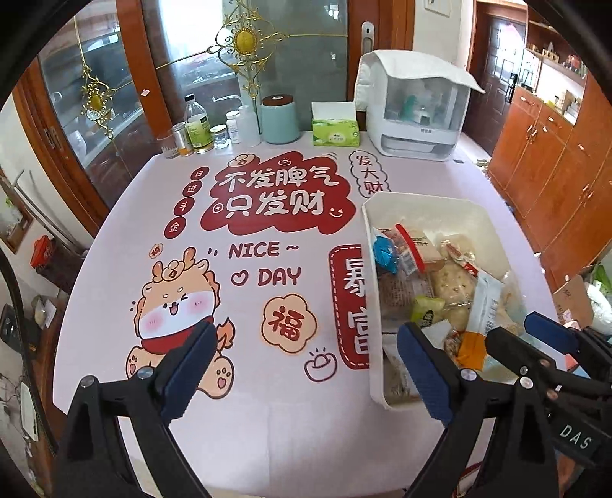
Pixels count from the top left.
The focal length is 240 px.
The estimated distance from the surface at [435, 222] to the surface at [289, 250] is 278 mm.
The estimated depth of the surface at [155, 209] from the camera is 499 mm.
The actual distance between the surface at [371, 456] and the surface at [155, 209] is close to 663 mm.
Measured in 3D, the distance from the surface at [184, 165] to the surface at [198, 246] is 362 mm.
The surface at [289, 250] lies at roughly 405 mm from the camera.
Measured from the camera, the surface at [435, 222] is 388 mm away.
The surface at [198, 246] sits 420 mm from the camera.
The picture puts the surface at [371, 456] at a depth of 215 mm.
